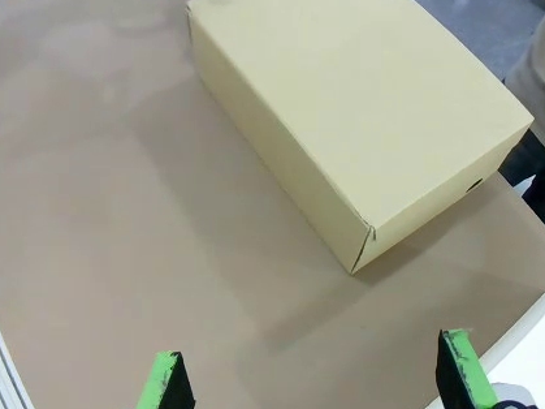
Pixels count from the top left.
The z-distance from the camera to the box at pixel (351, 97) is 42.8 centimetres.
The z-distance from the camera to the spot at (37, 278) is 48.0 centimetres.
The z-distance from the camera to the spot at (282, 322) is 45.6 centimetres.
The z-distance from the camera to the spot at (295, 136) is 41.4 centimetres.
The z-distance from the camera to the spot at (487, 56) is 186.4 centimetres.
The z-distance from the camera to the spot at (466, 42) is 190.4 centimetres.
